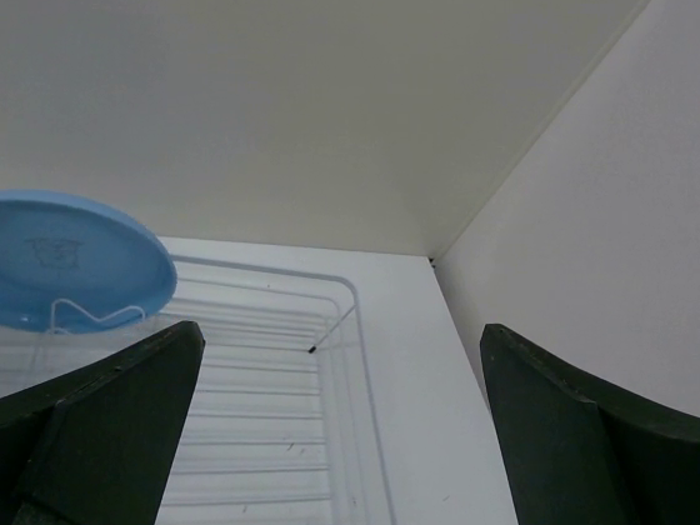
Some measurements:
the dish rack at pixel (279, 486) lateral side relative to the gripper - left
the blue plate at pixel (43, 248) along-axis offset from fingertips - 190 millimeters
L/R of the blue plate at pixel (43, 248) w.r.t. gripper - left
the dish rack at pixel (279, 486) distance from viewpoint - 513 millimeters
